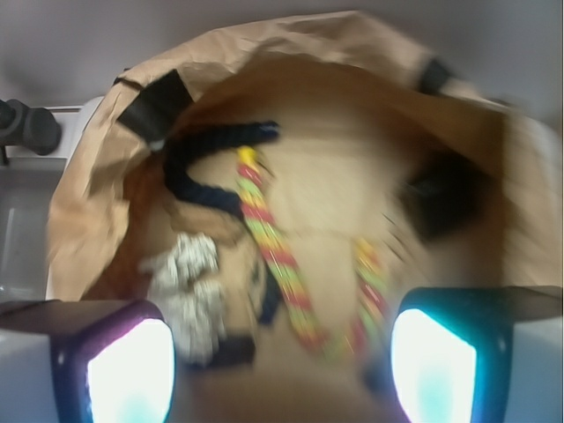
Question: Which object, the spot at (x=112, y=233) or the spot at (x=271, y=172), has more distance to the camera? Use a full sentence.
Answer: Seen from the camera, of the spot at (x=112, y=233) and the spot at (x=271, y=172) the further one is the spot at (x=271, y=172).

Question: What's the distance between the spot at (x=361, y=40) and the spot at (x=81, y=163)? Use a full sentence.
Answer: The 3D distance between the spot at (x=361, y=40) and the spot at (x=81, y=163) comes to 0.161m.

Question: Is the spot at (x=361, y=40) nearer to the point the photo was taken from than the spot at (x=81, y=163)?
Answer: no

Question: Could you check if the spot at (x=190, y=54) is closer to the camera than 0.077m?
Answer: no

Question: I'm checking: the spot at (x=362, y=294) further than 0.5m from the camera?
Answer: no

